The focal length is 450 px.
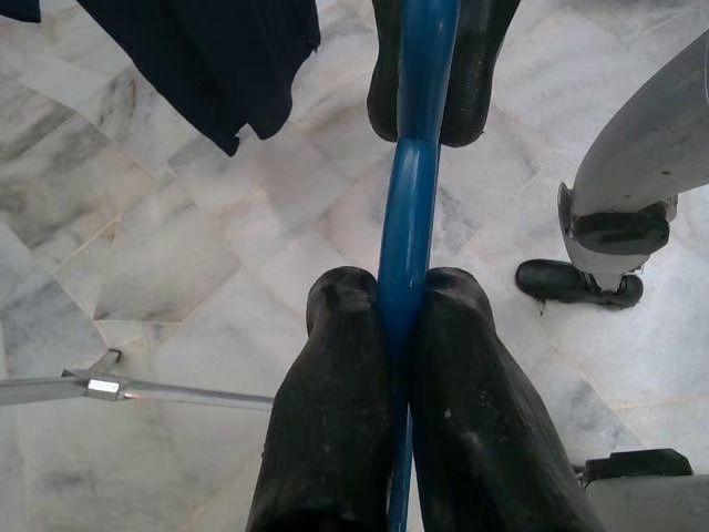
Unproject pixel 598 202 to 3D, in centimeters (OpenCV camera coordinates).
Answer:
(20.4, -5.7, 37.5)

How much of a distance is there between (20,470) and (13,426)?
89 mm

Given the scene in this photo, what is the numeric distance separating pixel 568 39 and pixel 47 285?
1189 millimetres

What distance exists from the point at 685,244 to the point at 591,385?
28.6 cm

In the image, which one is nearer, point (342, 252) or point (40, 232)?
point (342, 252)

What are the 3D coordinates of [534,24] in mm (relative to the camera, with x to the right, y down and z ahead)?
(345, -476, 860)

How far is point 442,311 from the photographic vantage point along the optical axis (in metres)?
0.08

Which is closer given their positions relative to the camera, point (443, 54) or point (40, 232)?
point (443, 54)

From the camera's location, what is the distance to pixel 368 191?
0.85 metres

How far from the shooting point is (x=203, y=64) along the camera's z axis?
25.37 inches

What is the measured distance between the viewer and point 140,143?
100.1 cm

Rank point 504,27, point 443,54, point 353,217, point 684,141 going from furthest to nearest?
point 353,217 > point 684,141 > point 504,27 > point 443,54

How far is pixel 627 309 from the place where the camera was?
2.280 feet

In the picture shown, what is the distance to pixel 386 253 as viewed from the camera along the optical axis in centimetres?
8.5

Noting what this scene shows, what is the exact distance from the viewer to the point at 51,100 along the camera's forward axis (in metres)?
1.09

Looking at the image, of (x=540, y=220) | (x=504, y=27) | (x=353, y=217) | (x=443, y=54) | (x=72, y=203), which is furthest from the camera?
(x=72, y=203)

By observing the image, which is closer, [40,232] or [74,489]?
[74,489]

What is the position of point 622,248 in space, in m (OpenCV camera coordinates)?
(0.236, -0.018, 0.394)

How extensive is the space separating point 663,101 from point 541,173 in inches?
20.70

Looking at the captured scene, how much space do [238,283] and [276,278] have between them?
78 mm

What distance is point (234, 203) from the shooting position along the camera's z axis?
2.986 ft

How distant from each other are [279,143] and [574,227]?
2.164ft

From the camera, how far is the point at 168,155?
3.196ft
